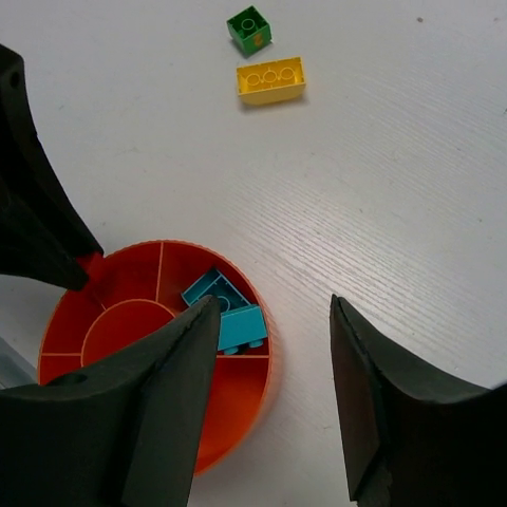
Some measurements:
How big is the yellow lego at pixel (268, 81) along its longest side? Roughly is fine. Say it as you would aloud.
Six centimetres.
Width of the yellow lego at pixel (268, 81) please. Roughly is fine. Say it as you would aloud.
Four centimetres.
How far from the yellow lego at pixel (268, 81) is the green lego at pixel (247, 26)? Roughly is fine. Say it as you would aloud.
Seven centimetres.
